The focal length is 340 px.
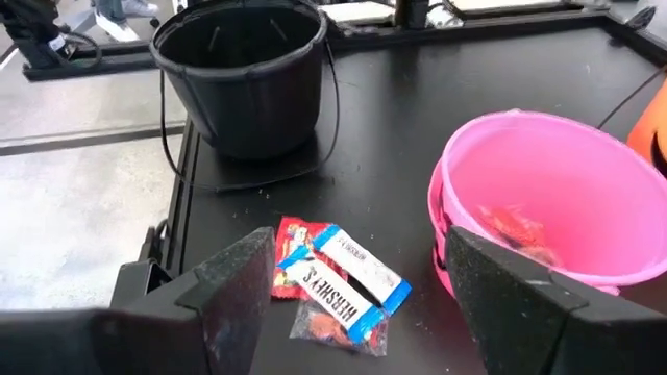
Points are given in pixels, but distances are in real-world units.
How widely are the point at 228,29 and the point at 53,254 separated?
4.350ft

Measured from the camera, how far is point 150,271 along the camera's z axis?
25.8 centimetres

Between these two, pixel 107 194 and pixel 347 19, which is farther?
pixel 107 194

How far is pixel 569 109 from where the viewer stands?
0.46m

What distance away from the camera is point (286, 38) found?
0.42 m

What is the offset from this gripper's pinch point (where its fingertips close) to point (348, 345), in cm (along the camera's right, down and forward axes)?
(0.2, 10.8, 15.8)

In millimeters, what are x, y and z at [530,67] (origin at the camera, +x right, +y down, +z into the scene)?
(316, -188, 534)

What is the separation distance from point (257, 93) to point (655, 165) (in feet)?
1.29

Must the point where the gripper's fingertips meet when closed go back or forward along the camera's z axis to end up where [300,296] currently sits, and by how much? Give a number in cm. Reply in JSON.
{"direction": "forward", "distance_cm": 18.3}

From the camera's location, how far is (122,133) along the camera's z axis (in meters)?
1.71

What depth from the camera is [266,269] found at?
91 millimetres

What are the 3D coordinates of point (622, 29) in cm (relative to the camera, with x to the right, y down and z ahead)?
(50.9, -27.3, 58.8)

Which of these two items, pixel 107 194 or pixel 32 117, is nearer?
pixel 107 194

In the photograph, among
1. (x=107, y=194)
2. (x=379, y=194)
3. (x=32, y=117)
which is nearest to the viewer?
(x=379, y=194)

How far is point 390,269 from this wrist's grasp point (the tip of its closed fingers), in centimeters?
21.0

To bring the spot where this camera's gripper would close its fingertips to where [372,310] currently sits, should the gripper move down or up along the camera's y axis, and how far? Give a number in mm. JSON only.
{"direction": "down", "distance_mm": 82}

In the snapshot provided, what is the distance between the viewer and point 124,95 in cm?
194.1

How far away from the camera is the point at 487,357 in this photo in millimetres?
85

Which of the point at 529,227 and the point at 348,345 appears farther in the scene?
the point at 529,227

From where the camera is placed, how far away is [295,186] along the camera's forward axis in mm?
382

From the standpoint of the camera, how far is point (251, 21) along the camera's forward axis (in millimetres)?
419

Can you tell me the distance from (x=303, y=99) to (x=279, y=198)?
0.359 feet

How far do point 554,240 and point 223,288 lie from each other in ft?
1.03

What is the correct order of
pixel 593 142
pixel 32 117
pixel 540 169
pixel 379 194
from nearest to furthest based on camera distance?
pixel 593 142 → pixel 540 169 → pixel 379 194 → pixel 32 117

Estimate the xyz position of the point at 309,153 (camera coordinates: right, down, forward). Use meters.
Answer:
(-0.029, -0.039, 0.417)

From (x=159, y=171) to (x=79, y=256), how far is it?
0.46 meters

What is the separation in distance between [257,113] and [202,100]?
0.171 ft
